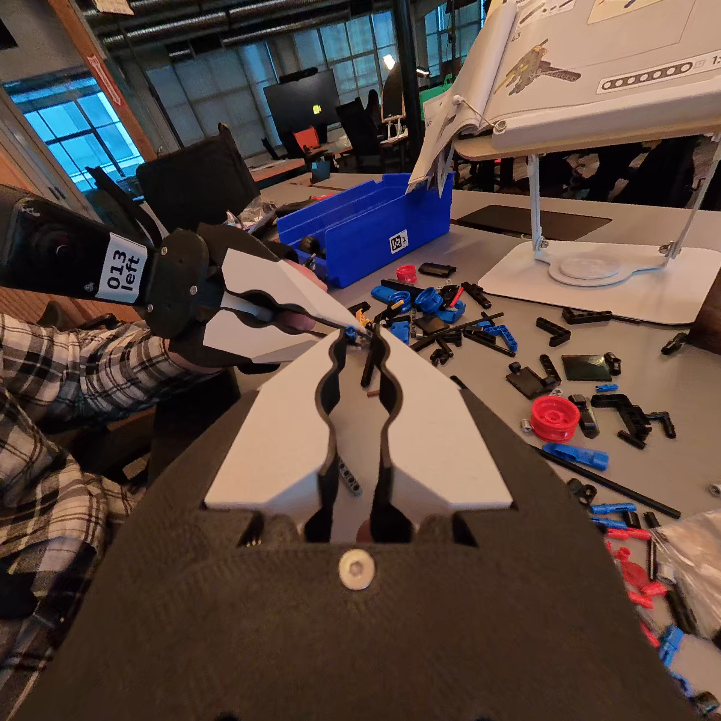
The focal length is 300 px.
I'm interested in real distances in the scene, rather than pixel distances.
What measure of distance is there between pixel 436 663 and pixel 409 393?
2.41 inches

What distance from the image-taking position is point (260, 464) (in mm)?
71

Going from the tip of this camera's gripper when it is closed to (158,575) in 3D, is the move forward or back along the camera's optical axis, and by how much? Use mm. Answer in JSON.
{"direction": "back", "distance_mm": 101}

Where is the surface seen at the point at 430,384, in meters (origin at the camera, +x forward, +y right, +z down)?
(0.097, 0.022, 0.008)

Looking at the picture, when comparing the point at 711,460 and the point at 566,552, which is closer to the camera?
the point at 566,552

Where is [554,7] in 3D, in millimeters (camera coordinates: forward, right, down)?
(296, 190, -345)

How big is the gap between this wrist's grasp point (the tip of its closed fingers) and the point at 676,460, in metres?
0.23

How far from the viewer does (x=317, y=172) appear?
1462 mm

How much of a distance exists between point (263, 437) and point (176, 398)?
346 millimetres

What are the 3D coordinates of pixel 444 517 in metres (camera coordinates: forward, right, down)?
(0.061, 0.017, 0.031)

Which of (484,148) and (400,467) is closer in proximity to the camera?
(400,467)

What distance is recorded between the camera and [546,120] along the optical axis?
28.1 centimetres

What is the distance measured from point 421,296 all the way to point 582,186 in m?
2.25

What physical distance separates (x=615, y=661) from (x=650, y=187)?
237.1cm

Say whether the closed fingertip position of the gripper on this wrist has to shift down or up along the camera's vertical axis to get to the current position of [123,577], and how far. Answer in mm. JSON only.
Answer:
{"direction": "down", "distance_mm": 52}

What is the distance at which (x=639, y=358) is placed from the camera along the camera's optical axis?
0.27 meters

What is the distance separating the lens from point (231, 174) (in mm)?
1035

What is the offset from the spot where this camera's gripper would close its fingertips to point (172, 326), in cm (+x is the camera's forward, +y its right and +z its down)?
(4.5, -12.4, -0.7)

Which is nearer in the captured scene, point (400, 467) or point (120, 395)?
point (400, 467)

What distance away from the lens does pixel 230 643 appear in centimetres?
4.2

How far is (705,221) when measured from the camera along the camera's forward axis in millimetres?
405

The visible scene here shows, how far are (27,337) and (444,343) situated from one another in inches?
16.59

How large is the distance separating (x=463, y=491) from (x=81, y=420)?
0.45 metres

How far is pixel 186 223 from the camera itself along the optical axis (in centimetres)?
109.9

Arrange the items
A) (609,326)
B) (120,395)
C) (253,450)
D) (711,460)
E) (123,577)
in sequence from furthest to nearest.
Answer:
1. (120,395)
2. (609,326)
3. (711,460)
4. (253,450)
5. (123,577)

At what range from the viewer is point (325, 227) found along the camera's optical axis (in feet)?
2.15

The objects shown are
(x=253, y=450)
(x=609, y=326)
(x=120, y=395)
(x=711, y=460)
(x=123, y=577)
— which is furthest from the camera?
(x=120, y=395)
